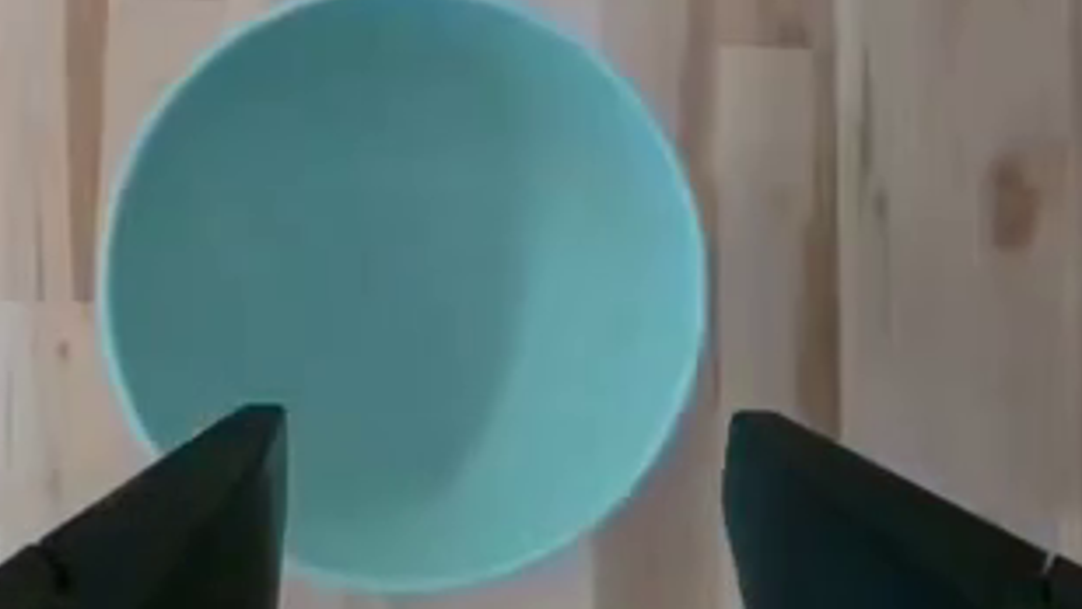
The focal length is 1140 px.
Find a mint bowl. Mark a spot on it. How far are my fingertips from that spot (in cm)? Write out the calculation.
Where the fingertips would meet: at (529, 467), depth ≈ 11.0 cm
Mint bowl: at (400, 278), depth ≈ 35.2 cm
Ahead = object depth - fingertip depth = 35.2 - 11.0 = 24.2 cm
Right of the fingertips ≈ -1.7 cm
Down from the fingertips ≈ -1.6 cm
Distance = √(ahead² + right² + down²) = √(24.2² + (-1.7)² + (-1.6)²) = 24.3 cm
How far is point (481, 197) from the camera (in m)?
0.341
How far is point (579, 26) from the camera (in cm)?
41.0
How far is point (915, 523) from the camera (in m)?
0.079
